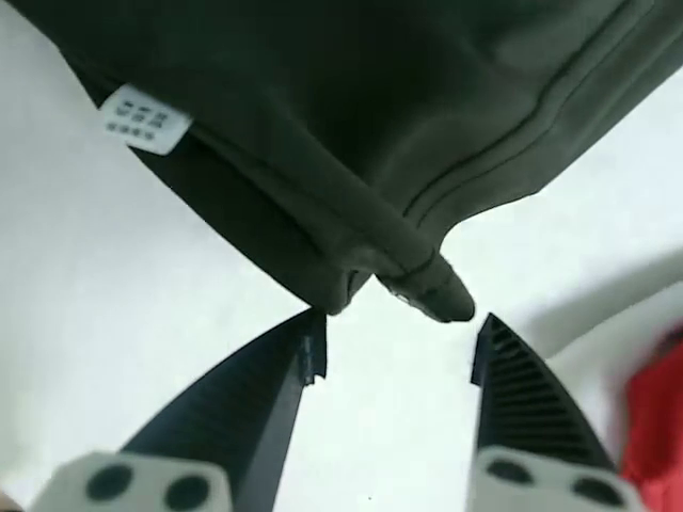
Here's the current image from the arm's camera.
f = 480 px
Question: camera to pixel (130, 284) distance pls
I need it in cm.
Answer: 16.6 centimetres

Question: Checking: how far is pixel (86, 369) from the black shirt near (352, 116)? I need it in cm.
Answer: 12.9 centimetres

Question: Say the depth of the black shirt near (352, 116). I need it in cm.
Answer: 15.3 centimetres

